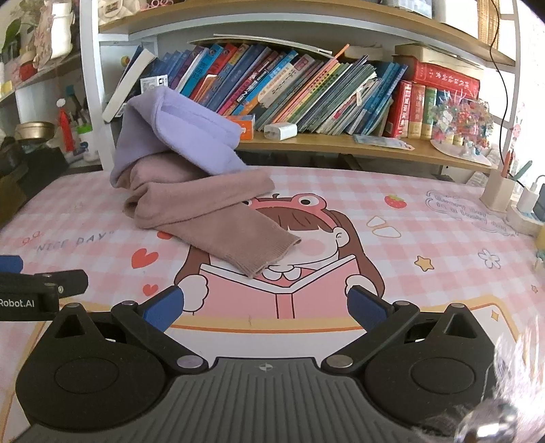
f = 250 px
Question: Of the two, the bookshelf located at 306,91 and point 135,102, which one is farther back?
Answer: the bookshelf located at 306,91

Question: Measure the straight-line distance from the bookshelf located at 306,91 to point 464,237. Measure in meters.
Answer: 0.397 m

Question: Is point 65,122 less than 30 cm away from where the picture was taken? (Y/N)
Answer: N

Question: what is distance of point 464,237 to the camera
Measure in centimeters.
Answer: 28.5 cm

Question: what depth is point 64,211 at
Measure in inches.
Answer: 14.0 in

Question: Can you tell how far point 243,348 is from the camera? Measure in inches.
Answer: 7.1 in

